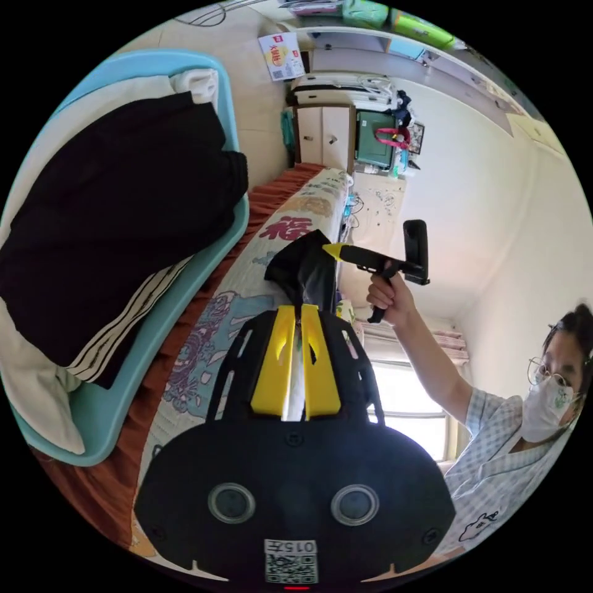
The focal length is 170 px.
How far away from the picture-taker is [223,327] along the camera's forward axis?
20.1cm

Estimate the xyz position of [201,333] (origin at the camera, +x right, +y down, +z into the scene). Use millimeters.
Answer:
(-126, 40, 202)

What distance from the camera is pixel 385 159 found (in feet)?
3.305

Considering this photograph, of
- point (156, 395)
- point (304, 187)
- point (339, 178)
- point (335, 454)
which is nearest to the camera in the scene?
point (335, 454)

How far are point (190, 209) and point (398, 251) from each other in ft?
7.527

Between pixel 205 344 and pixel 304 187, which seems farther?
pixel 304 187

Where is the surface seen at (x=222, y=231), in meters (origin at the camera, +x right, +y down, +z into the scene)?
(-0.148, -0.139, 0.303)

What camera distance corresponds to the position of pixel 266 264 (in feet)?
0.912

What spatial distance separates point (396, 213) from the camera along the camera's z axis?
61.48 inches

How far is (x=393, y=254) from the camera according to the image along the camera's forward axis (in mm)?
1976

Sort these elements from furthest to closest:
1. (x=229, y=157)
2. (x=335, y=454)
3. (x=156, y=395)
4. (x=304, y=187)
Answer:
(x=304, y=187) > (x=229, y=157) > (x=156, y=395) > (x=335, y=454)

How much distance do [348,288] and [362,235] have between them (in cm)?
88.6

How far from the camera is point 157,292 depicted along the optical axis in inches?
8.15

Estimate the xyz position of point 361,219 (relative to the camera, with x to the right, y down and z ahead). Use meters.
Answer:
(0.681, -0.899, 1.683)

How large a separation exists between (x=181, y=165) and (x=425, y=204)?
220.2 cm

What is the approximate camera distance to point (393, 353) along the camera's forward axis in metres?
2.107

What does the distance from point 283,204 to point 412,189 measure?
1764 millimetres

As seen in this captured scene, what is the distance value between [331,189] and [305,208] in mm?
356

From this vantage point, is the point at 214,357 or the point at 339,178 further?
the point at 339,178

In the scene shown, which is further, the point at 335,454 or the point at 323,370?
the point at 323,370

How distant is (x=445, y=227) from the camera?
4.867 feet

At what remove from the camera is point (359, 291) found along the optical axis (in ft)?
8.244

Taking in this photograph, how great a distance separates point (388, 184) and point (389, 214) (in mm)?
332
